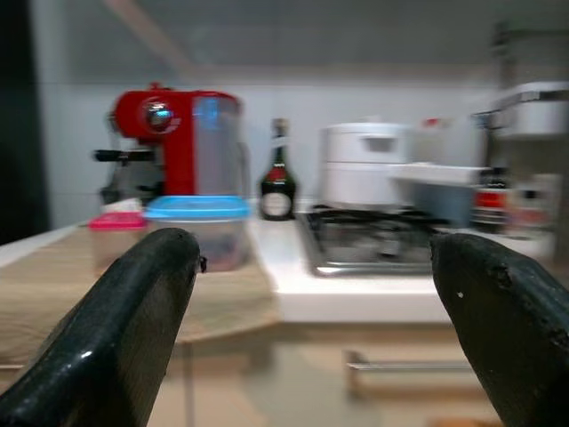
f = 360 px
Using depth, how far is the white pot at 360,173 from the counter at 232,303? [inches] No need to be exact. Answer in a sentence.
The white pot at 360,173 and the counter at 232,303 sit about 17 in from each other.
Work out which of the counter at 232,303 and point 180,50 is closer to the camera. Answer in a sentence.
Comparing the counter at 232,303 with point 180,50, the nearer to the camera is the counter at 232,303.
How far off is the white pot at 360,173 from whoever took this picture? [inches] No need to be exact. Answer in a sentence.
The distance from the camera to the white pot at 360,173 is 28 in.
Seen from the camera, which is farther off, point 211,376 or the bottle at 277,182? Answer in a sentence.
Checking point 211,376 against the bottle at 277,182, the farther from the camera turns out to be the bottle at 277,182.
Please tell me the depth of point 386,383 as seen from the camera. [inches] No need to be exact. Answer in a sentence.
In camera coordinates, point 386,383 has a depth of 17 in.
